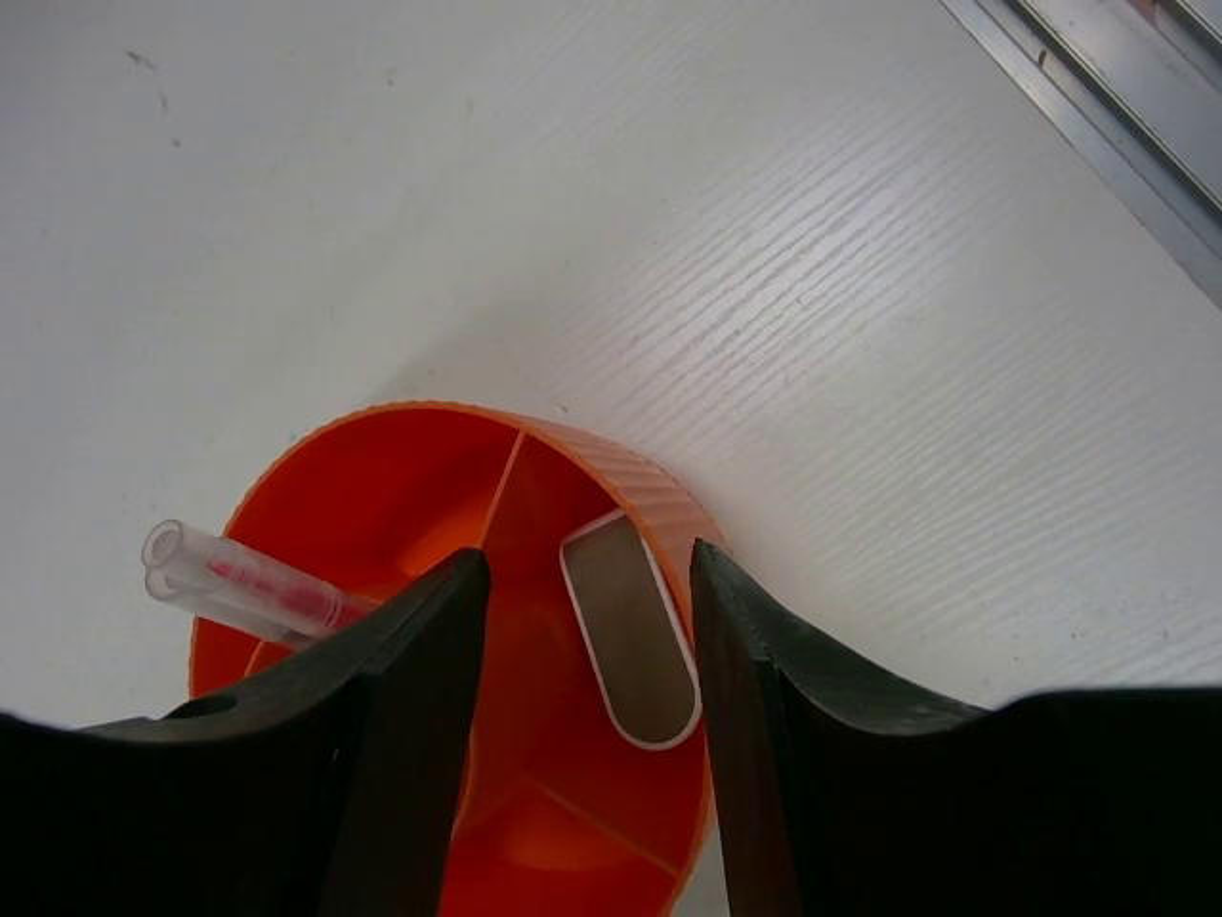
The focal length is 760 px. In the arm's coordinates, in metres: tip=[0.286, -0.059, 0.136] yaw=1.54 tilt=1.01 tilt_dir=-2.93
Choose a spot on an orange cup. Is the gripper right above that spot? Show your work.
Orange cup: pixel (319, 514)
Going straight down, the gripper lands at: (663, 554)
Gap right in the picture ≈ -0.101 m
Gap up in the picture ≈ 0.012 m
Picture right, in the arm's axes = (cos(yaw), sin(yaw)) = (cos(1.54), sin(1.54)) = (0.031, 1.000)
Picture up, in the arm's axes = (-sin(yaw), cos(yaw)) = (-1.000, 0.031)
Move = gap right · picture right + gap up · picture up = -0.101 · (0.031, 1.000) + 0.012 · (-1.000, 0.031) = (-0.015, -0.101) m
Target = tip + move = (0.286, -0.059) + (-0.015, -0.101) = (0.271, -0.160) m
Distance to move = √((-0.015)² + (-0.101)²) = 0.102 m
Lined up (within 0.02 m)? 0.102 ≥ 0.02, so no
